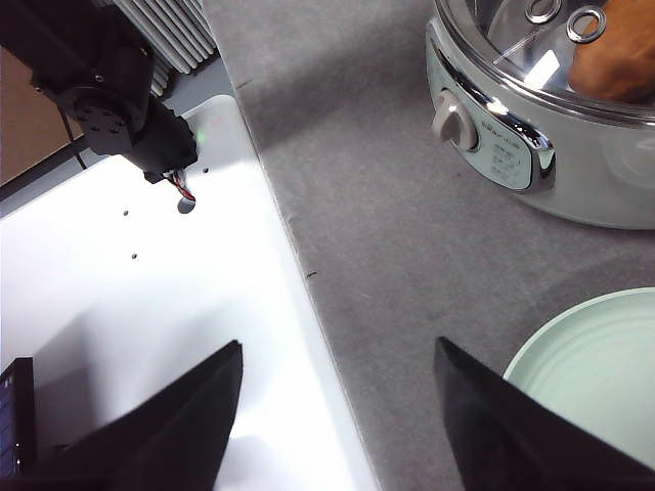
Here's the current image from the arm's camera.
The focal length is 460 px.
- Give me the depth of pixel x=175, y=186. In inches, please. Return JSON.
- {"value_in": 18.0}
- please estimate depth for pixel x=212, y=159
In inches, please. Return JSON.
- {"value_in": 17.9}
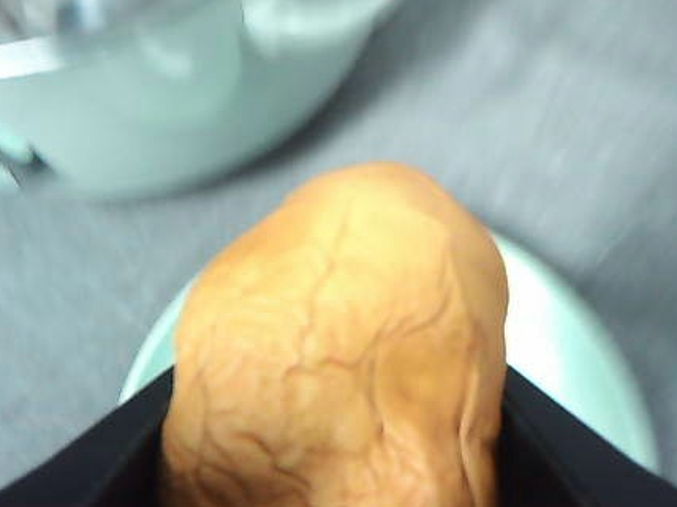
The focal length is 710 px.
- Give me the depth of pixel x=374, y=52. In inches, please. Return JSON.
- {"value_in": 13.3}
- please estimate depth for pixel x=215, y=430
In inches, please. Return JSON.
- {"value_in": 3.5}
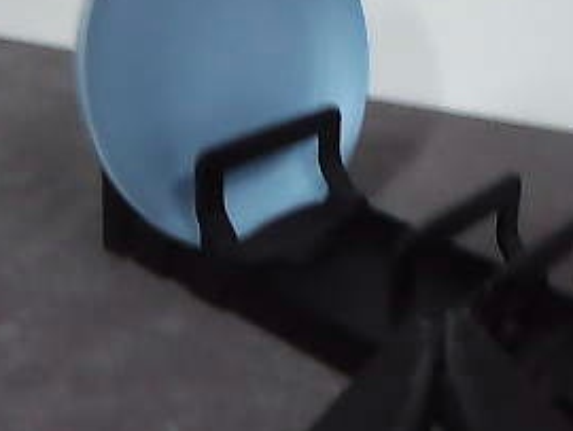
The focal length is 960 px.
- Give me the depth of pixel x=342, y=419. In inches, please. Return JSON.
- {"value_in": 3.9}
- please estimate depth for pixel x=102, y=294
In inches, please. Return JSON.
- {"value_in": 20.4}
